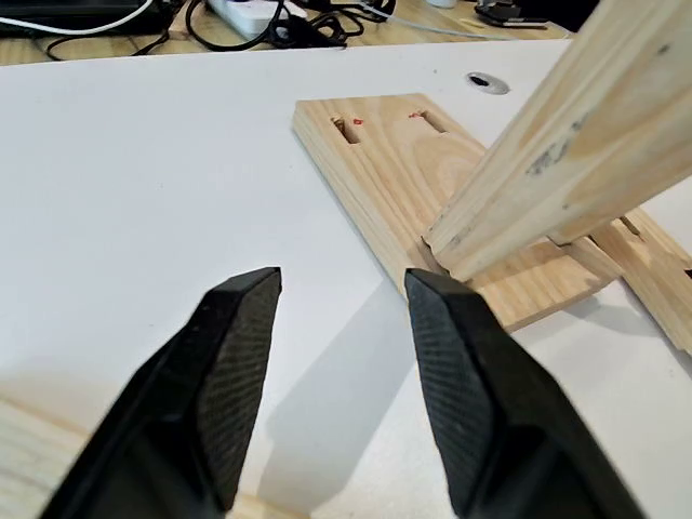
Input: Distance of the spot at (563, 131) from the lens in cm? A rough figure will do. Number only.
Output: 11
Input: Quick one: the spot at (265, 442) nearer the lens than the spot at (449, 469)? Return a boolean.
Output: false
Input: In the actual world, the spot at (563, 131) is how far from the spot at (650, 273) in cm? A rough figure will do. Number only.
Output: 19
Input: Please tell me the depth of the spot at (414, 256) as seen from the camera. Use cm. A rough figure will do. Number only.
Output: 19
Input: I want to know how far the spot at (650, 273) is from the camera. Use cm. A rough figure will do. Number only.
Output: 22
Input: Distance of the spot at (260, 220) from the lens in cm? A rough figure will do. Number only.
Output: 22
